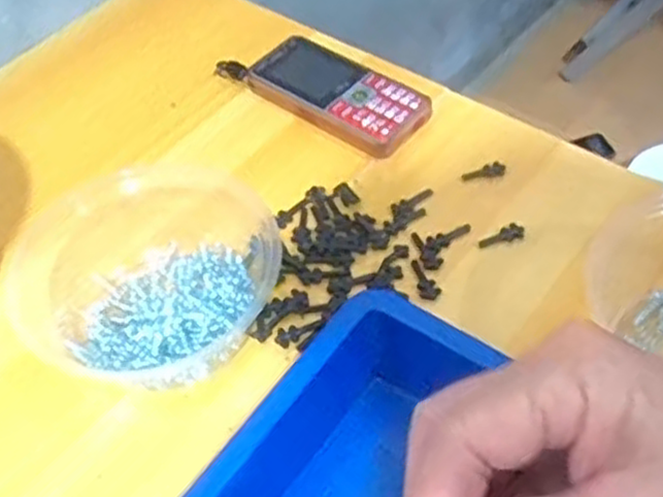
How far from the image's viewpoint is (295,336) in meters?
0.42

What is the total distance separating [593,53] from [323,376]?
1.17 meters

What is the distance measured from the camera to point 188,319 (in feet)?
1.35

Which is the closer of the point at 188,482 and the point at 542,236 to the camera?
the point at 188,482

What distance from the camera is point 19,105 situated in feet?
1.87

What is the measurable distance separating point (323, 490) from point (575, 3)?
4.228 feet

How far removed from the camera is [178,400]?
1.325 ft

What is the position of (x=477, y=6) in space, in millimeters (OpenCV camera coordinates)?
(231, -382, 1217)

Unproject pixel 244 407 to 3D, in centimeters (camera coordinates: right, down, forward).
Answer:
(-4.5, 8.3, 40.0)

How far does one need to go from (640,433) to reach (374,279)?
0.24 metres

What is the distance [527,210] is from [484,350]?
0.16 meters

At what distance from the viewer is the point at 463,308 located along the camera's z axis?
1.422 feet

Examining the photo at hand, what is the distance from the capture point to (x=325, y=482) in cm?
36.1

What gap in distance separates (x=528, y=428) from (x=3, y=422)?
14.03 inches

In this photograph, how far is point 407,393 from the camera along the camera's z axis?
364 millimetres

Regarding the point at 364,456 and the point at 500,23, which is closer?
the point at 364,456

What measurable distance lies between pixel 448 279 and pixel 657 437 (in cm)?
23.6

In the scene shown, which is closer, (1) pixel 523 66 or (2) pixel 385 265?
(2) pixel 385 265

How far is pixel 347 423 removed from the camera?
36.6 cm

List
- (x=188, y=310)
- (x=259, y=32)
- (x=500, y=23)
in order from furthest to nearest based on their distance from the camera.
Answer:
(x=500, y=23) → (x=259, y=32) → (x=188, y=310)

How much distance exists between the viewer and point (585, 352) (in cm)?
22.4

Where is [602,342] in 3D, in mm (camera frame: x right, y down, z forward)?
(80, 28, 225)

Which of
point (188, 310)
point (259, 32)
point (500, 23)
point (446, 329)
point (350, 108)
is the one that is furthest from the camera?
point (500, 23)
